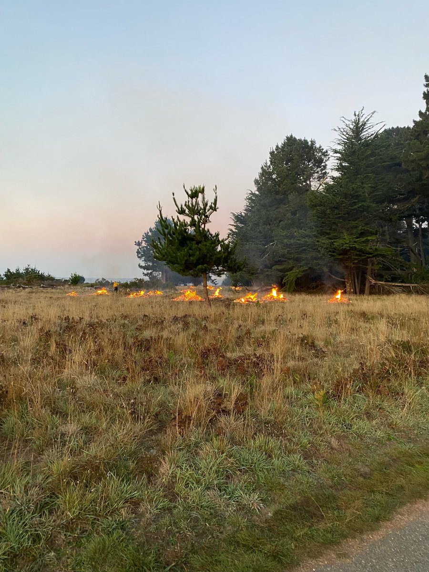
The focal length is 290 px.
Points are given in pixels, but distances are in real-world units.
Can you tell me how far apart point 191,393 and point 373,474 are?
6.13ft

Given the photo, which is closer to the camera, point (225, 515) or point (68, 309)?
point (225, 515)

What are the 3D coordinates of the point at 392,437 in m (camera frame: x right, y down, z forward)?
(1.81, 1.55, 2.95)

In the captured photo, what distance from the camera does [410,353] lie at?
5059 mm

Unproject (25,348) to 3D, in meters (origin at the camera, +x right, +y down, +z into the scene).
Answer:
(-3.39, 1.12, 5.20)

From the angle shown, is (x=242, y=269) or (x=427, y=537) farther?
(x=242, y=269)

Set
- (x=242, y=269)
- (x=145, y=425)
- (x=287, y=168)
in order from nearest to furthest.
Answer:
(x=145, y=425) → (x=242, y=269) → (x=287, y=168)

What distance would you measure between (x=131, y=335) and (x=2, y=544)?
213 inches

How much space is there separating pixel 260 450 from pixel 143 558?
1335mm

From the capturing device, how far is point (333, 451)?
2.72m

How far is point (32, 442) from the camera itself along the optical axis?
2707 millimetres

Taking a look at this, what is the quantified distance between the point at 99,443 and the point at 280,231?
21.5 metres

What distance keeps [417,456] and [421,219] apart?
31899mm

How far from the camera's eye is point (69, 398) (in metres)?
3.47

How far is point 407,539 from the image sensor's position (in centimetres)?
181

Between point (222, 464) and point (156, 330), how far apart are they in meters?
5.30

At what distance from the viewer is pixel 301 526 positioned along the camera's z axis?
73.5 inches

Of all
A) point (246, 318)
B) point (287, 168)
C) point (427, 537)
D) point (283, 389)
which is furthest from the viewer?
point (287, 168)

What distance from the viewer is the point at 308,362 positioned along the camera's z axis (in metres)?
4.85

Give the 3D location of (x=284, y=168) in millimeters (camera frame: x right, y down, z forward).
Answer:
(6822, -11401, 28125)

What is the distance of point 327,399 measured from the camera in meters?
3.68

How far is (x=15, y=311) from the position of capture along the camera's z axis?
9.72m
